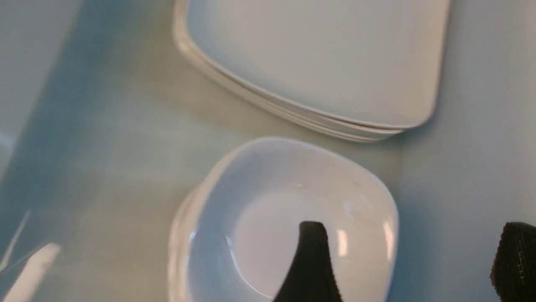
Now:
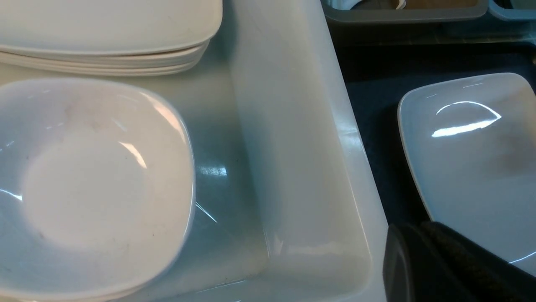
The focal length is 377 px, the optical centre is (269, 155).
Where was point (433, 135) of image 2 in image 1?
out of view
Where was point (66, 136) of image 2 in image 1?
[278, 196]
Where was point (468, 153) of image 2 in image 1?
out of view
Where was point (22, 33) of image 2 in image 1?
[250, 75]
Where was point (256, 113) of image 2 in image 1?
[428, 210]
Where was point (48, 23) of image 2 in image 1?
[274, 71]
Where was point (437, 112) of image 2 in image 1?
out of view
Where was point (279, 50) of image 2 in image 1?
[493, 168]
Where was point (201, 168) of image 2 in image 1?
hidden
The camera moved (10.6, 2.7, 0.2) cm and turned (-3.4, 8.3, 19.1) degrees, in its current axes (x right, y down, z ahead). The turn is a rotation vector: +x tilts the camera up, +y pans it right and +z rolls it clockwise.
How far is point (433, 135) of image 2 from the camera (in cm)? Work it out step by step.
Match in image 1: out of view, so can't triangulate
Estimated depth: about 44.4 cm
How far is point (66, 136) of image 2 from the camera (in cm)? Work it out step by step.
Match in image 1: (278, 196)
Lens distortion: small
Corrected for the turn = (278, 196) rotated by (3.4, -8.3, -19.1) degrees = (234, 178)
Shift in x = 234 - 66 = 168 px
Pixels from centre = 234 - 269 = -35 px
Depth = (focal length * move right - pixels from centre * move ahead) / shift = (377 * 10.6 - (-35) * 0.2) / 168 = (3996.2 - (-7)) / 168 = 4003.2 / 168 = 23.8 cm
